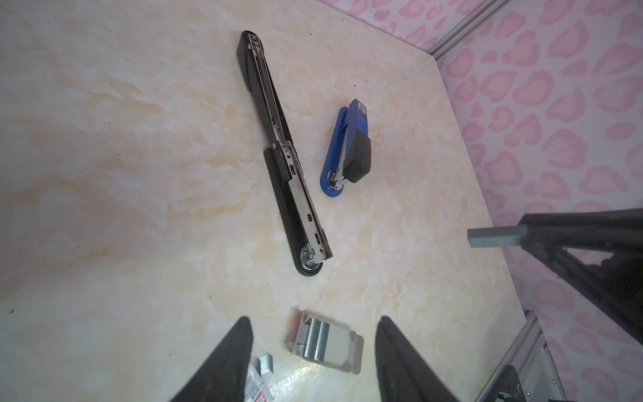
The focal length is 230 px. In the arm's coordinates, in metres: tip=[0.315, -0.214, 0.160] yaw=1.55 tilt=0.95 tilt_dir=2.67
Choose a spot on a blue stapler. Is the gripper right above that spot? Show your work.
Blue stapler: pixel (347, 165)
Spot straight below the gripper: (226, 308)
Error right in the picture ≈ 0.112 m
Error up in the picture ≈ 0.149 m
Picture right, in the arm's axes = (cos(yaw), sin(yaw)) = (cos(1.55), sin(1.55)) = (0.021, 1.000)
Picture up, in the arm's axes = (-sin(yaw), cos(yaw)) = (-1.000, 0.021)
Move = error right × picture right + error up × picture up = 0.112 × (0.021, 1.000) + 0.149 × (-1.000, 0.021) = (-0.147, 0.115) m
Goal = tip + move = (0.315, -0.214) + (-0.147, 0.115) = (0.168, -0.099) m
Length of the move = √((-0.147)² + 0.115²) = 0.187 m
Lined up (within 0.02 m)? 0.187 ≥ 0.02, so no
